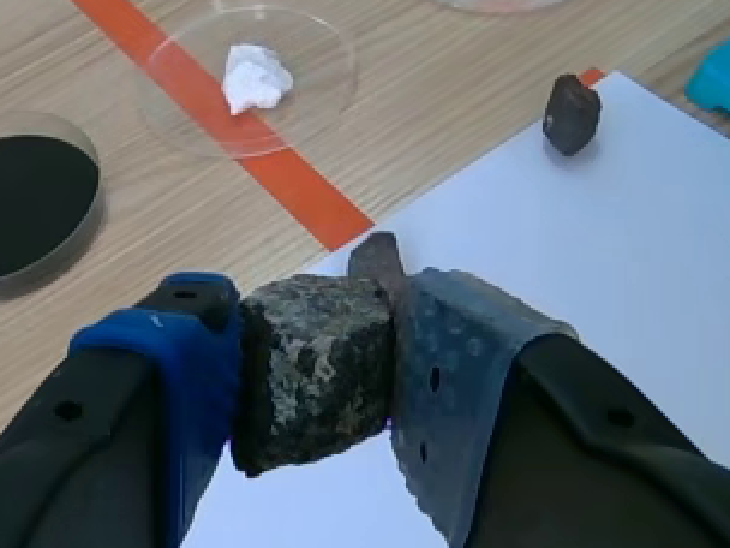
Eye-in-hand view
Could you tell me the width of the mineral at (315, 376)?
~2.4 centimeters

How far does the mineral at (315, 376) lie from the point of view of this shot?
~13.8 centimeters

